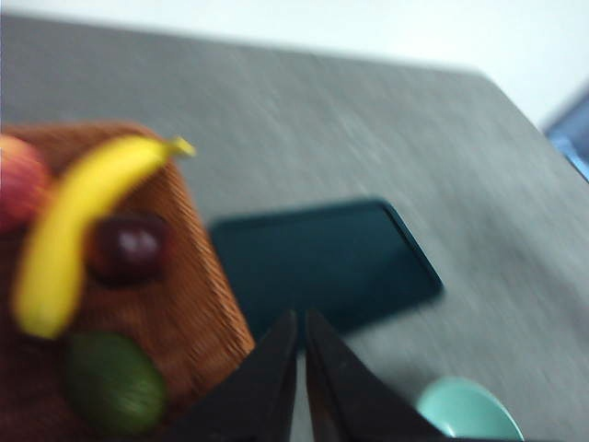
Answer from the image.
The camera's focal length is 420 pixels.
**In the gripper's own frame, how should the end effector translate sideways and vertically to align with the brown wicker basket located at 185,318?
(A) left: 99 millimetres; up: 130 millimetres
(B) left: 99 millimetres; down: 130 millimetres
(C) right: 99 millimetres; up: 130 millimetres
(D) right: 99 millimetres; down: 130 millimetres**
B

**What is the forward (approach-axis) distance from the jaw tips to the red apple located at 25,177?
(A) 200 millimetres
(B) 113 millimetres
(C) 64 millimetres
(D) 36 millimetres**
A

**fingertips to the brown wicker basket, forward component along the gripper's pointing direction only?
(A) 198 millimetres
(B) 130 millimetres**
A

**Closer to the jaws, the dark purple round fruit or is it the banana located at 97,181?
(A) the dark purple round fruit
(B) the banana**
A

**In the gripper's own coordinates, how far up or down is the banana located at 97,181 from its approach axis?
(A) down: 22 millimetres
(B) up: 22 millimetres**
A

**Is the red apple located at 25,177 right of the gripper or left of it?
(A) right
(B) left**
B

